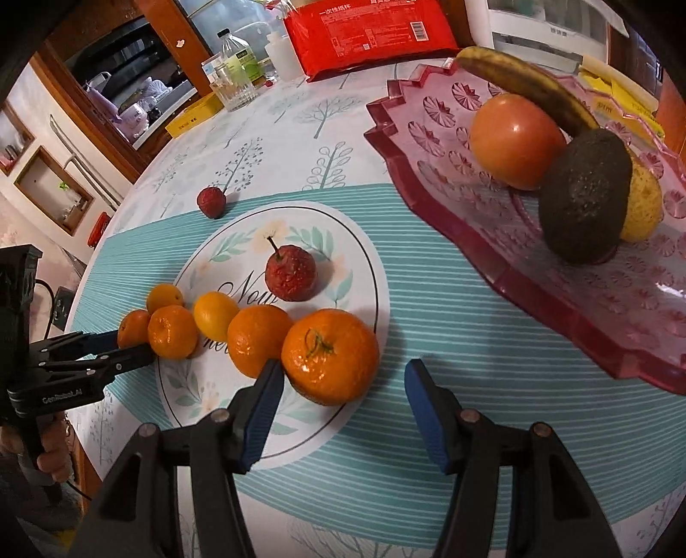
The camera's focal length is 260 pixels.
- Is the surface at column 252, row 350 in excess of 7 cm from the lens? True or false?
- True.
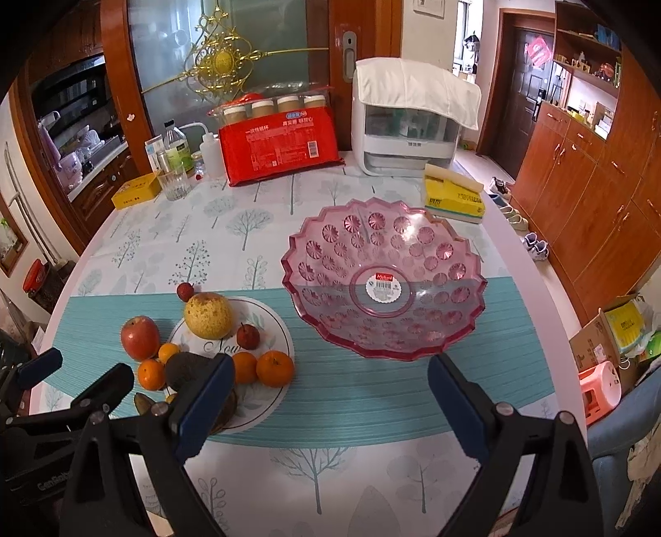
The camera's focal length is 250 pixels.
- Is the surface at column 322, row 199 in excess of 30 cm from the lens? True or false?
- True.
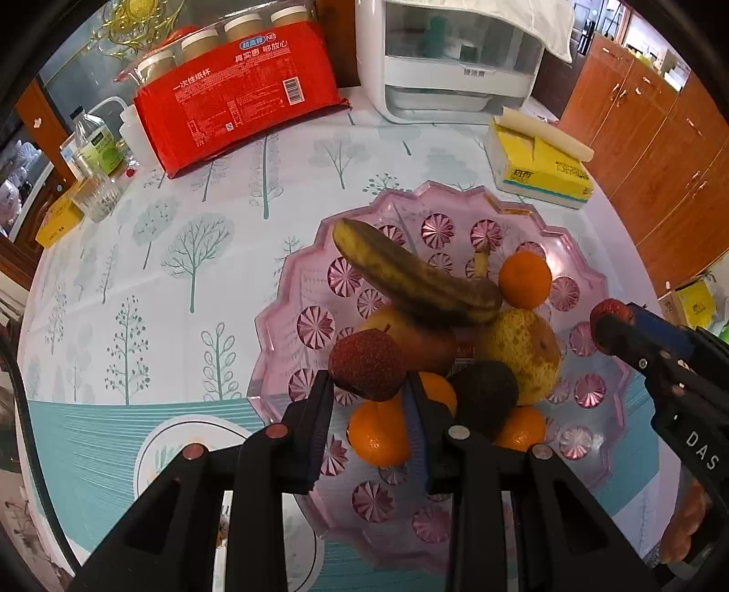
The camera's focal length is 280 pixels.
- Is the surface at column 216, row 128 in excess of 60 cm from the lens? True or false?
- False.
